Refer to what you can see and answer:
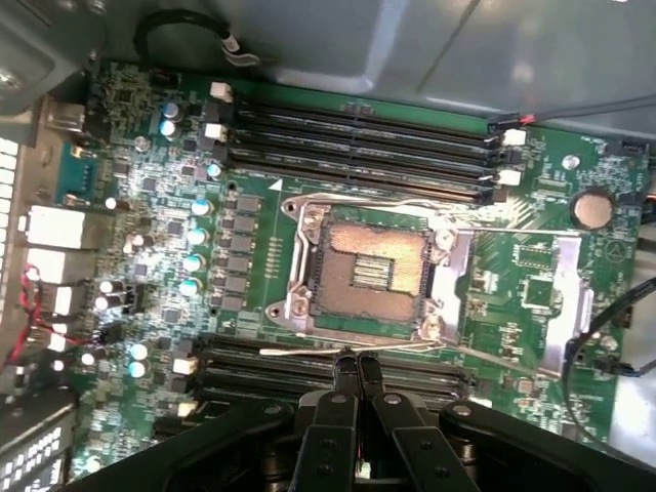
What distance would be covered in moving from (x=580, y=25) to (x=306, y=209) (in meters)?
0.13

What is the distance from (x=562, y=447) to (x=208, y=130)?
17.9 cm

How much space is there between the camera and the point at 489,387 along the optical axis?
0.20 m

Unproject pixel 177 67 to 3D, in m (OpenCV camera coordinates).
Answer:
(-0.077, -0.094, 0.206)

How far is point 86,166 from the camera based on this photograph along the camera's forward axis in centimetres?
20.2

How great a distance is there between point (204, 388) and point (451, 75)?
0.19m

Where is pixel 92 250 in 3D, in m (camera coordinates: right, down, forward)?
(-0.119, 0.000, 0.203)

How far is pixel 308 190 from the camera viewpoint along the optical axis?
0.21 m

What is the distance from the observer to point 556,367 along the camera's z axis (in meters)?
0.16

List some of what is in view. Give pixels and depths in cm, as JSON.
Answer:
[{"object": "processor socket", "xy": [370, 270], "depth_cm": 21.0}, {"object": "motherboard", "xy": [185, 237], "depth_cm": 20.8}]

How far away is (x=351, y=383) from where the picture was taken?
0.13 meters

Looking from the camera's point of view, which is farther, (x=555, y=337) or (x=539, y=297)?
(x=539, y=297)

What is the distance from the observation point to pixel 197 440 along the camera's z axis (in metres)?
0.09

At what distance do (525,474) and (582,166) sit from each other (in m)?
0.18

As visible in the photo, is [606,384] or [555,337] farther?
[606,384]

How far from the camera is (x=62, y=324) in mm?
193

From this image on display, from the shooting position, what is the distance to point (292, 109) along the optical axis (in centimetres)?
20.6

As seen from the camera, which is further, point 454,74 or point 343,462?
point 454,74
